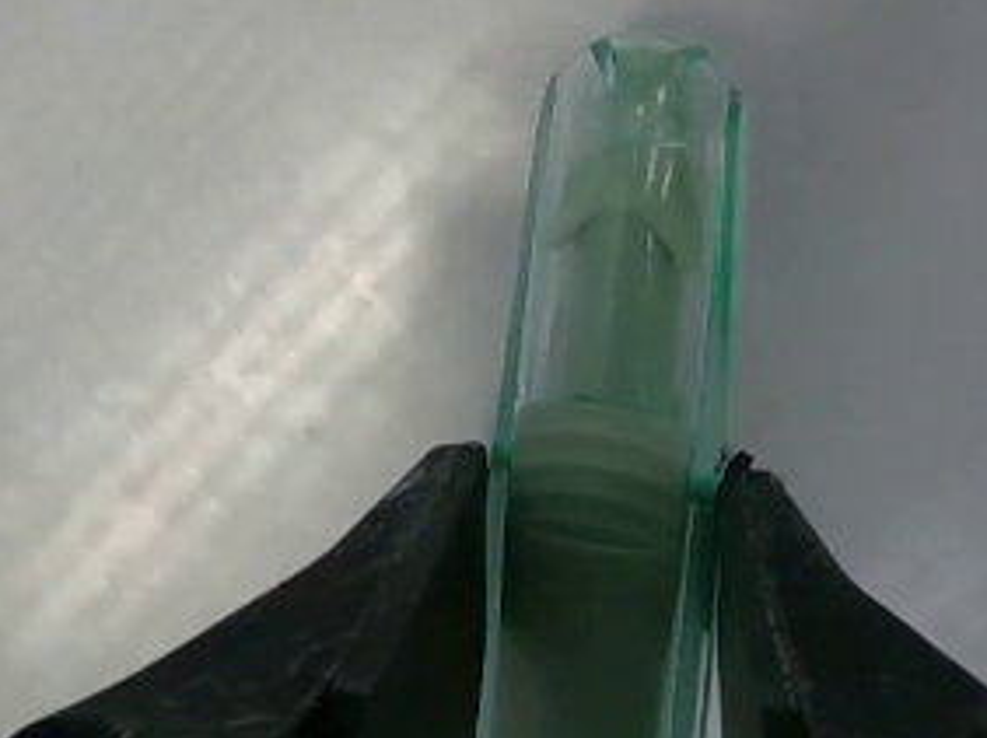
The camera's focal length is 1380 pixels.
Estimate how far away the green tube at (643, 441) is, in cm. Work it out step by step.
Physical size ~ 2.4 cm
Opposite edges: (498, 431), (725, 448)
Apparent size = sqrt((725 - 498)**2 + (448 - 431)**2) = 228 px
Distance = focal length * physical size / apparent size = 1380 * 2.4 / 228 = 14.5 cm
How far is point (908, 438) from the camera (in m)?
0.16
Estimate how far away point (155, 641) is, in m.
0.17
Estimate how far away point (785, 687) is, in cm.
8.5
